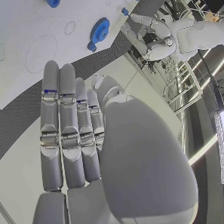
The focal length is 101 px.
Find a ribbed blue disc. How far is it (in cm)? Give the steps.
Position in the image: (98, 30)
Endpoints: (93, 42), (107, 19)
Size in the image = sqrt((107 - 93)^2 + (42 - 19)^2) = 27 px
True size ≈ 5.5 cm
Distance from the camera = focal length * true size / size in the image = 101 * 5.5 / 27 = 20.6 cm
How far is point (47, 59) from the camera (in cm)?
15.1
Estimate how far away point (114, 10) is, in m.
0.204
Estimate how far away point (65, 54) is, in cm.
19.0
